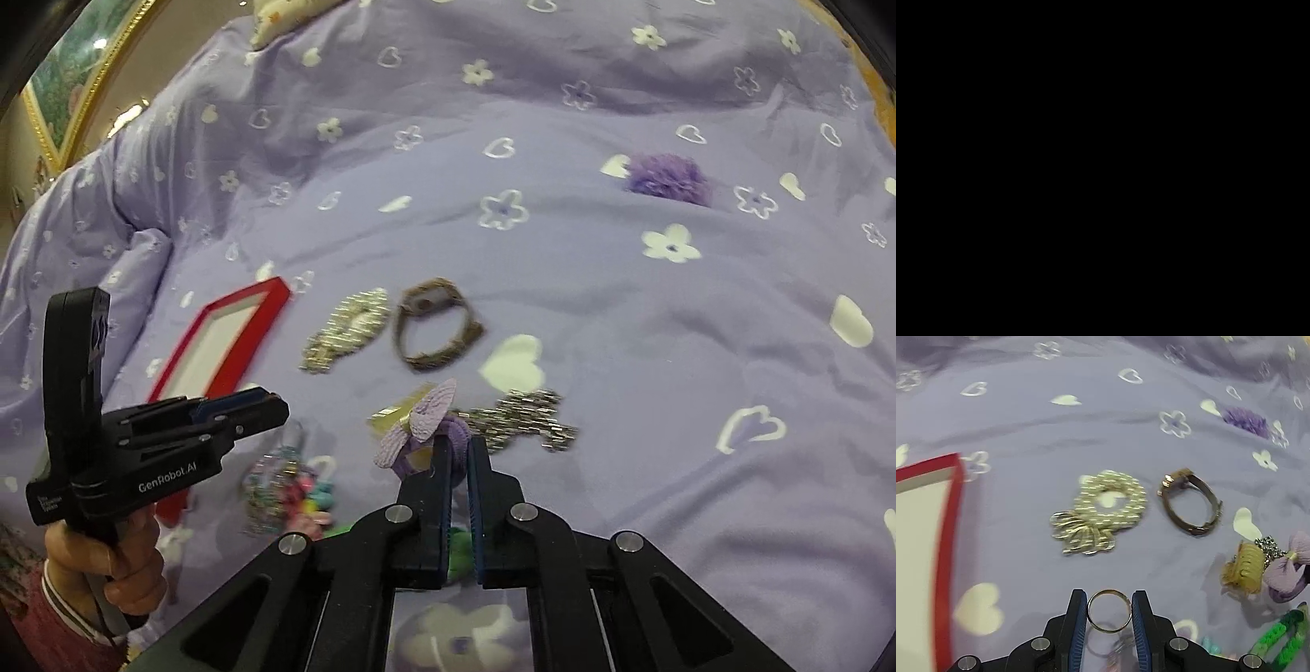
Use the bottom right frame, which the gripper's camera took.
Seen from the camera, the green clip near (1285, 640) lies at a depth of 12.9 cm.
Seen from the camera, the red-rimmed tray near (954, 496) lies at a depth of 18.5 cm.
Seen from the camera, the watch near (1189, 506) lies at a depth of 22.0 cm.
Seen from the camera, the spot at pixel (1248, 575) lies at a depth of 14.9 cm.
